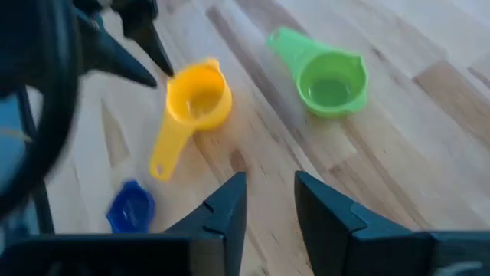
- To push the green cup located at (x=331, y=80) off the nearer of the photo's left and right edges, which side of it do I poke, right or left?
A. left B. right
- A
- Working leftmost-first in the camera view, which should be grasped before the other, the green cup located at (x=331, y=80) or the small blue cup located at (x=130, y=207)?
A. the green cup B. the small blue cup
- B
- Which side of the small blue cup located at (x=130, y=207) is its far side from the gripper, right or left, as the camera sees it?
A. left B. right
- A
